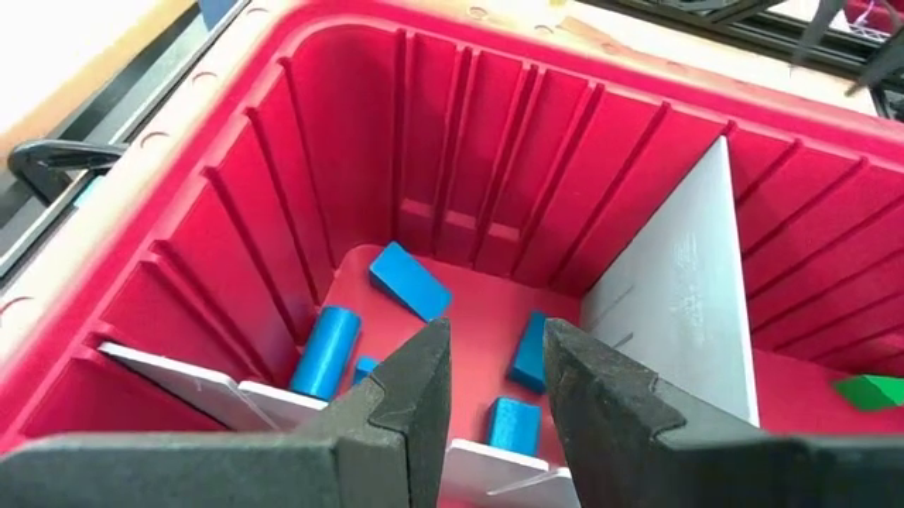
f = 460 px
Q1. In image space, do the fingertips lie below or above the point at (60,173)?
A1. Below.

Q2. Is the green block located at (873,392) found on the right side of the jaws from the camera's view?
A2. Yes.

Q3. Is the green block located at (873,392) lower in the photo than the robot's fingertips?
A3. Yes.

